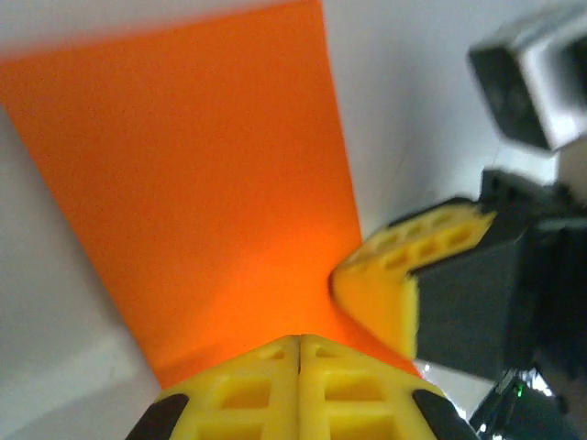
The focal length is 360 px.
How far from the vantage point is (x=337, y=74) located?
0.432 feet

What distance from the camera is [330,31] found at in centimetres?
12.5

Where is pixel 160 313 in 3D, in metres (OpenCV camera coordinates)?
(-0.040, 0.028, 0.107)

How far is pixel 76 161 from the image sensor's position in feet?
0.28

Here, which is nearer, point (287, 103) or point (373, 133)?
point (287, 103)

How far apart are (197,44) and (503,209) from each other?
118 mm

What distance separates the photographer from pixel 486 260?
117 mm

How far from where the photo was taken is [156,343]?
0.11 metres

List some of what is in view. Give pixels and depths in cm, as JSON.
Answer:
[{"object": "paper", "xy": [203, 183], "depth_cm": 10.7}]

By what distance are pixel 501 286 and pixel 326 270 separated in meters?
0.06

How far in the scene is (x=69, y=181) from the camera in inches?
3.32

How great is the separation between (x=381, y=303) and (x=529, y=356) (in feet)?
0.20

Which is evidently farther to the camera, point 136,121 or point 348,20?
point 348,20

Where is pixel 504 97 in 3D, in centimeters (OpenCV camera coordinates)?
(7.2, -4.2, 12.2)

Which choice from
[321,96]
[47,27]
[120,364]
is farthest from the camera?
[321,96]

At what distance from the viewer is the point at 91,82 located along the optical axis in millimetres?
83

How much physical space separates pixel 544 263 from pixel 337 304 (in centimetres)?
8.0

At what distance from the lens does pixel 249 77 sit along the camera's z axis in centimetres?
10.9
